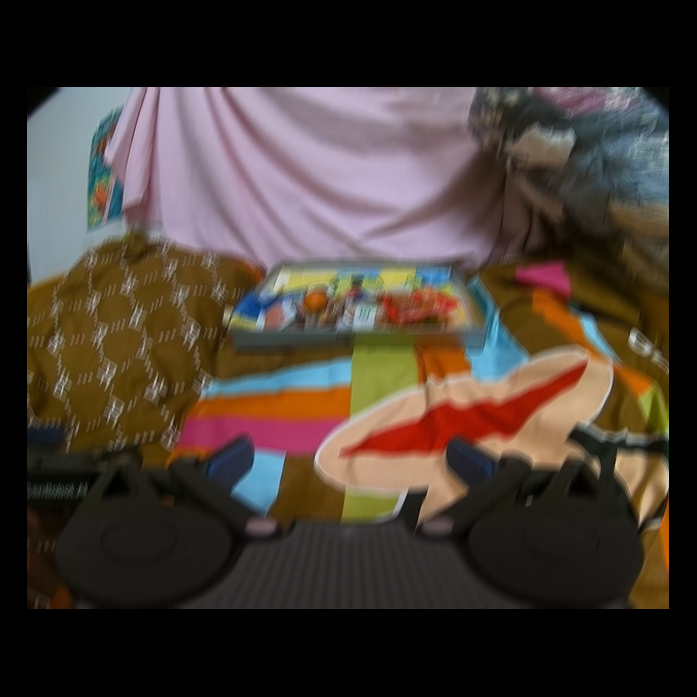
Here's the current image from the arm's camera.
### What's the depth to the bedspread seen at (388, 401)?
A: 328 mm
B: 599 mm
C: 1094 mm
A

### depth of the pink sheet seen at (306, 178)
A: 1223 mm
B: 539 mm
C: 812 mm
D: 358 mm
B

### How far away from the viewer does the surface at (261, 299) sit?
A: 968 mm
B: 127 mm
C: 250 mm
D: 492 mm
D

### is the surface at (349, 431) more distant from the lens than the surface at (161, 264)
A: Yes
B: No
B

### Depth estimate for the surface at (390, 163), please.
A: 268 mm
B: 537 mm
B

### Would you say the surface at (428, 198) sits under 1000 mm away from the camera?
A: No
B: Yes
B

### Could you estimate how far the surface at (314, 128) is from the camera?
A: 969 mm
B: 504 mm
B

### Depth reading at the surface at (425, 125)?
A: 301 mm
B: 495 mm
B

